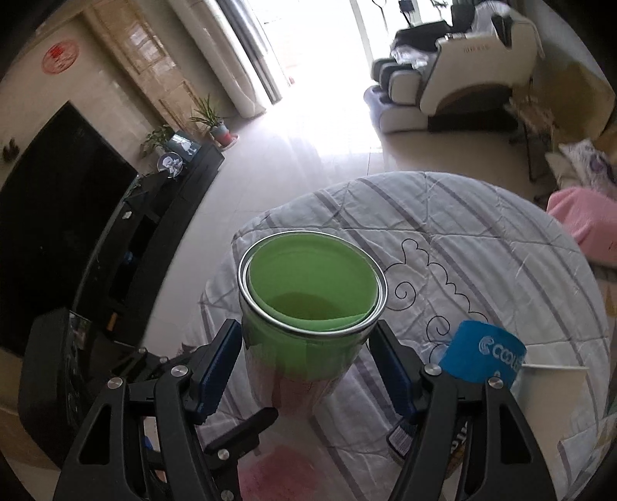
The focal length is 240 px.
what is distance between the point at (115, 198) and the point at (161, 247)
[A] 99.8 cm
[B] 46.6 cm
[B] 46.6 cm
So how far away from us is the point at (115, 198) in this picture?
[A] 110.7 cm
[B] 189.8 cm
[A] 110.7 cm
Depth estimate for the point at (135, 175), please.
[A] 119.9 cm
[B] 174.2 cm
[C] 82.6 cm
[D] 56.9 cm
[A] 119.9 cm
I want to know how far the point at (161, 247) is from the camera.
[A] 131.3 cm
[B] 191.2 cm
[C] 278.4 cm
[A] 131.3 cm
Could you estimate how far the point at (191, 151) is from the camera?
[A] 151.0 cm
[B] 77.8 cm
[C] 293.1 cm
[D] 40.1 cm
[A] 151.0 cm
the depth at the point at (431, 190)?
[A] 16.2 cm
[B] 23.8 cm
[B] 23.8 cm
Tell me the distance from the viewpoint to the point at (108, 328).
[A] 40.1 cm
[B] 25.7 cm
[C] 62.6 cm
[D] 97.7 cm
[D] 97.7 cm
